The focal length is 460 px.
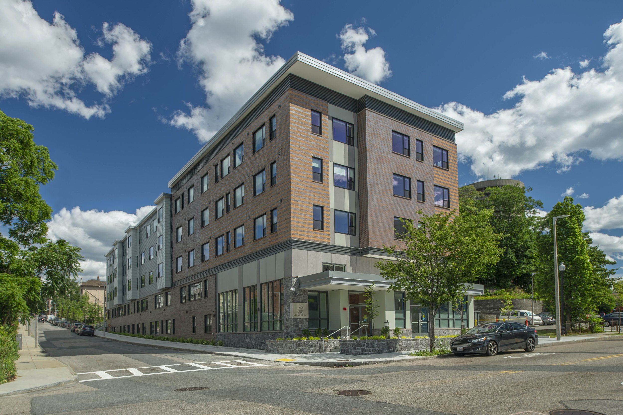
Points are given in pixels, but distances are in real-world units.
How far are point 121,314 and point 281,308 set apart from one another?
5987 cm

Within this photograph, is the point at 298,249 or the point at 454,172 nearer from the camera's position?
the point at 298,249

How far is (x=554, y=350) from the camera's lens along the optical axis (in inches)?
914

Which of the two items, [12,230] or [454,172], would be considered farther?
[454,172]

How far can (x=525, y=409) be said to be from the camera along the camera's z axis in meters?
8.62

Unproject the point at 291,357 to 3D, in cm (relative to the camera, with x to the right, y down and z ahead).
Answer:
(-103, 779, 2416)

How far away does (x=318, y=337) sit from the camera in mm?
27797

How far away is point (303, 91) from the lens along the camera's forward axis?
101 feet

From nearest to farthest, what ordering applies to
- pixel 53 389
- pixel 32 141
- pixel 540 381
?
pixel 540 381 < pixel 53 389 < pixel 32 141

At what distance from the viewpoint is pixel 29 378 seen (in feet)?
55.1

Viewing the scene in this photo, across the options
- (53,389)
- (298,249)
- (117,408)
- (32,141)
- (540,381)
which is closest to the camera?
(117,408)

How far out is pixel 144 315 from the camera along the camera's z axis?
208 feet

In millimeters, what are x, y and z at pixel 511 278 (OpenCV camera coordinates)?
(28558, 10173, 66375)

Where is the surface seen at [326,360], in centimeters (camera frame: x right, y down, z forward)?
(68, 710, 2162)

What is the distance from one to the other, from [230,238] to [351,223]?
11.2m

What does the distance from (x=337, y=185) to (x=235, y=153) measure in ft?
35.7

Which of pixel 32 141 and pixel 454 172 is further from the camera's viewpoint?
pixel 454 172

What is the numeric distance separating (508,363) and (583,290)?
2339 centimetres

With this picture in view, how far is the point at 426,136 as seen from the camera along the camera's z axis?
3709cm

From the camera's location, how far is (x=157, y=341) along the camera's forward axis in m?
48.0

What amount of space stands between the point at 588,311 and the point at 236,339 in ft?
91.1

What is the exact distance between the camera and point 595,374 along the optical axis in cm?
1295

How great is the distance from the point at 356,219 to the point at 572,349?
48.3ft
